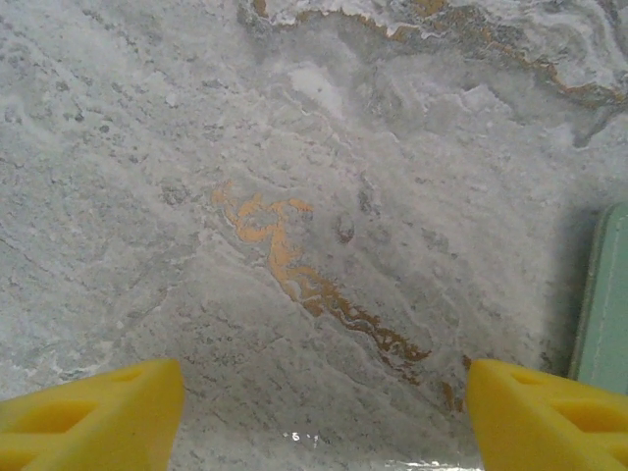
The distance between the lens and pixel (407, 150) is 3.9 inches.
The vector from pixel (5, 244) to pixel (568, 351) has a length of 6.2 inches.
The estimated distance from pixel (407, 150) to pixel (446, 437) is 3.0 inches.
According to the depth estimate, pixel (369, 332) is 4.0 inches from the camera.
